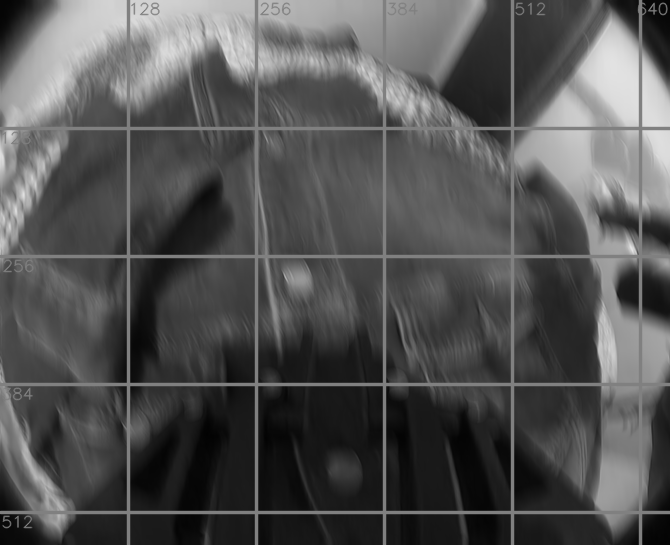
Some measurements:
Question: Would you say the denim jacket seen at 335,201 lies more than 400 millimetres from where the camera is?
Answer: No.

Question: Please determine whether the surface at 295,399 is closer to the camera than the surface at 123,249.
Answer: Yes.

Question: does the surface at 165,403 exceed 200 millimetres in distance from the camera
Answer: No.

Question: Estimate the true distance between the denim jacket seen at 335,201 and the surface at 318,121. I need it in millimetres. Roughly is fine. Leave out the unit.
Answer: 78

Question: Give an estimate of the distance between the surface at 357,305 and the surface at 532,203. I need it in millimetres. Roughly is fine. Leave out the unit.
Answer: 240

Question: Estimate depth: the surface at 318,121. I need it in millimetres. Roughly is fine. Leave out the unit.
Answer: 184

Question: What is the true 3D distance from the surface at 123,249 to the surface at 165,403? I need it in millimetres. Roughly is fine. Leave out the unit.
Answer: 82

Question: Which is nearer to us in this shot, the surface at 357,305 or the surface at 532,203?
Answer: surface at 357,305

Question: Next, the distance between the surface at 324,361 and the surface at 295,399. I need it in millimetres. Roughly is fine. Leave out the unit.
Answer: 50

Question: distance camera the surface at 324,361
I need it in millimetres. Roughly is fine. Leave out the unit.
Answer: 124

